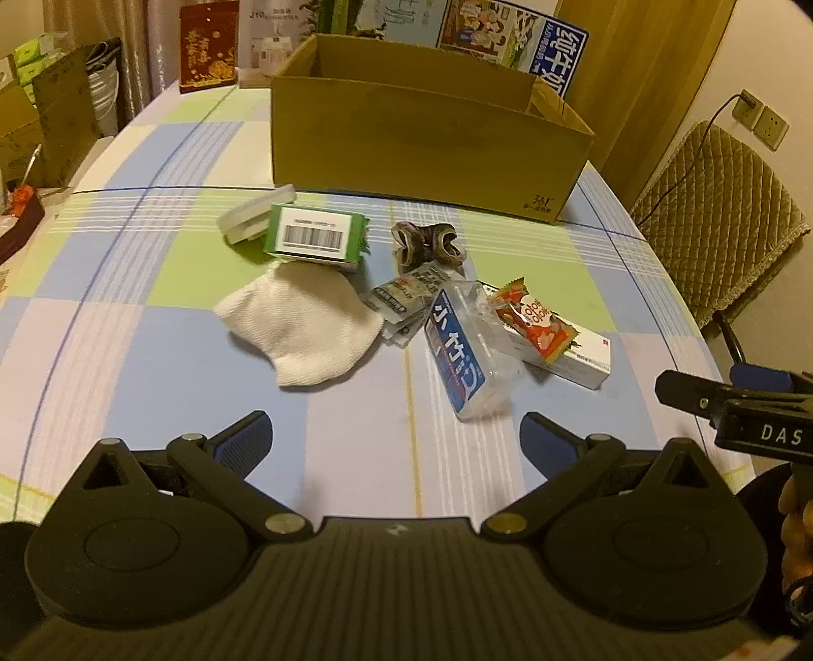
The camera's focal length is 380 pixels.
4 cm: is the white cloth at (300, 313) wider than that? yes
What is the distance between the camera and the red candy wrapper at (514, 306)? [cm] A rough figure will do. 28
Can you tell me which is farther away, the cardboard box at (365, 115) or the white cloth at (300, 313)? cardboard box
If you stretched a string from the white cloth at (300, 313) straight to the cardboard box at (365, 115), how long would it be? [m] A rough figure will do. 0.21
